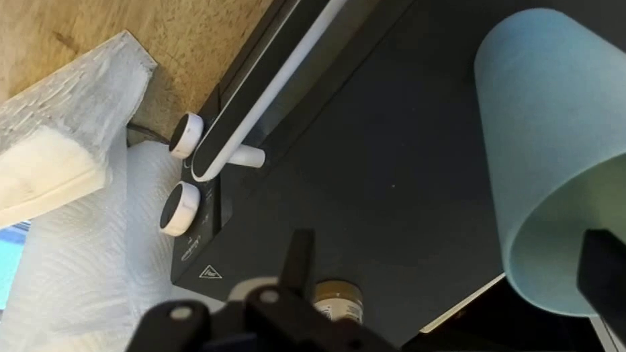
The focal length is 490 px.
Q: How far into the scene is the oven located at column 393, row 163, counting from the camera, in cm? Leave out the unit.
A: 30.0
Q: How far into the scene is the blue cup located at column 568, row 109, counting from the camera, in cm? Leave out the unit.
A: 16.1
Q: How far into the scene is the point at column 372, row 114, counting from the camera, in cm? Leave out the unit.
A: 27.7
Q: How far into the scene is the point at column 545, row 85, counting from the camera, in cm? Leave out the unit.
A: 17.8
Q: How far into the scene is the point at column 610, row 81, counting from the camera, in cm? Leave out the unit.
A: 16.2
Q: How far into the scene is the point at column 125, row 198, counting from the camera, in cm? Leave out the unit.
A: 43.5
